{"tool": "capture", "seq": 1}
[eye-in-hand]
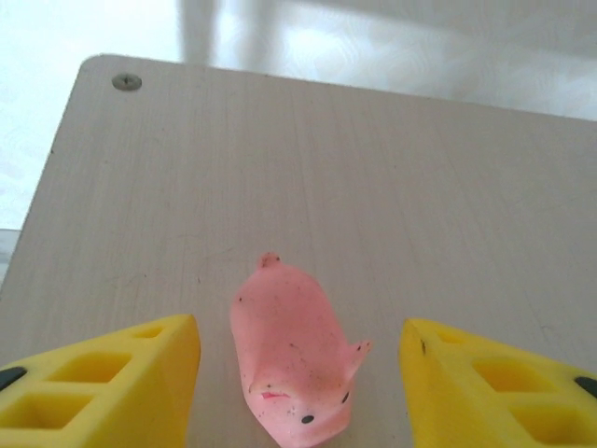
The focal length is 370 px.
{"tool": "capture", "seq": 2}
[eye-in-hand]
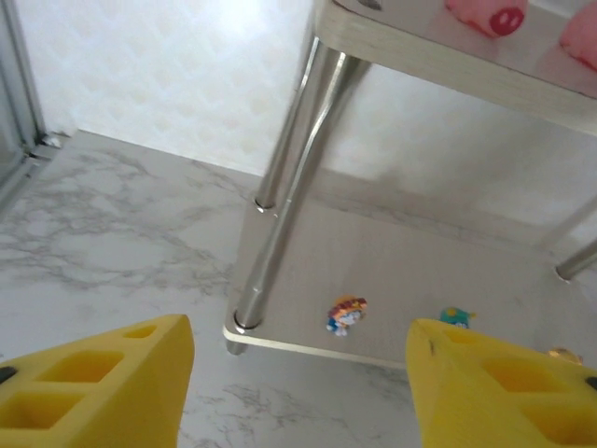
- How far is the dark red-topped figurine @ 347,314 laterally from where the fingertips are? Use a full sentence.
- Lining my fingers up with the dark red-topped figurine @ 347,314 takes a sideways move of 43mm right.
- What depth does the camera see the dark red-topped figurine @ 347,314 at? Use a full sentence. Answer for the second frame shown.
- The picture puts the dark red-topped figurine @ 347,314 at a depth of 344mm.
